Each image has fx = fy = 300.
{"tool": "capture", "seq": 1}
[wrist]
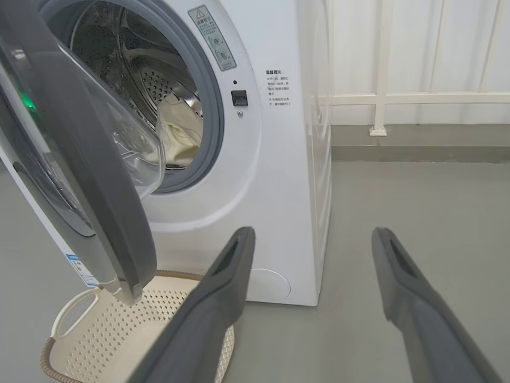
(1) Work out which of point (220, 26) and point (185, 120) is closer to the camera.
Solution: point (220, 26)
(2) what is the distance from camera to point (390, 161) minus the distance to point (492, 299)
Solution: 22.2 inches
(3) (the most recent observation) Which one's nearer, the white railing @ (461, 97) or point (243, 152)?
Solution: point (243, 152)
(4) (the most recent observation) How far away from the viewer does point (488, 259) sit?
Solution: 24.8 inches
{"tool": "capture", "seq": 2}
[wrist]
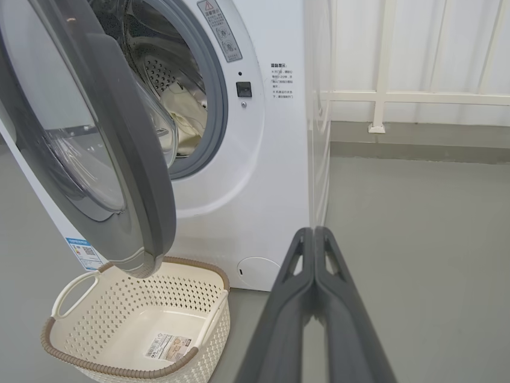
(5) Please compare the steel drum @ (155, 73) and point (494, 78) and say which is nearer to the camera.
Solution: the steel drum @ (155, 73)
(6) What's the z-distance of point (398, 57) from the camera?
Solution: 40.9 inches
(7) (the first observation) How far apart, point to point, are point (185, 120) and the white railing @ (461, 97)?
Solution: 39.1 inches
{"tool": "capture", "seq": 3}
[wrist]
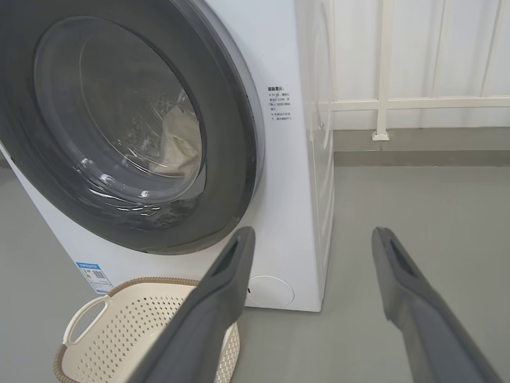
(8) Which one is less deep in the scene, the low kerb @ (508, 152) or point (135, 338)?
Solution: point (135, 338)
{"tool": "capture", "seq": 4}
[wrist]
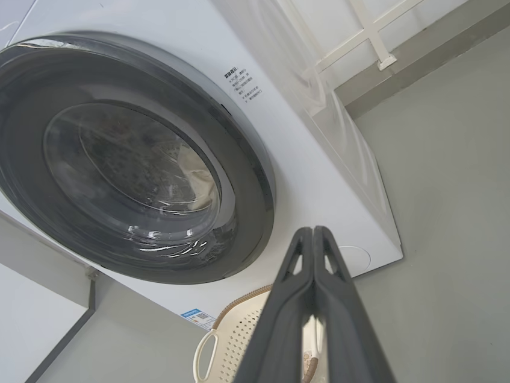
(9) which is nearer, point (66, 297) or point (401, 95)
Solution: point (401, 95)
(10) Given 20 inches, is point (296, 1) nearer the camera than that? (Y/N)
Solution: N
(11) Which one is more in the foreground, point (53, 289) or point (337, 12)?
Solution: point (337, 12)
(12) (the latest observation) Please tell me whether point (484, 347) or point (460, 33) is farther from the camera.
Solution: point (460, 33)
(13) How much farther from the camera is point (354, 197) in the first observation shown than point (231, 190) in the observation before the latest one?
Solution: 20.0 inches
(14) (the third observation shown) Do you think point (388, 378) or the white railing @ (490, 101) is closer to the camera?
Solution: point (388, 378)
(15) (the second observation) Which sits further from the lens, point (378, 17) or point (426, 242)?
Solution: point (378, 17)
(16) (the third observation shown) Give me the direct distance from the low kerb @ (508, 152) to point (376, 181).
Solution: 20.7 inches
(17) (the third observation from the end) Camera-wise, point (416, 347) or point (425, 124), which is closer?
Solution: point (416, 347)
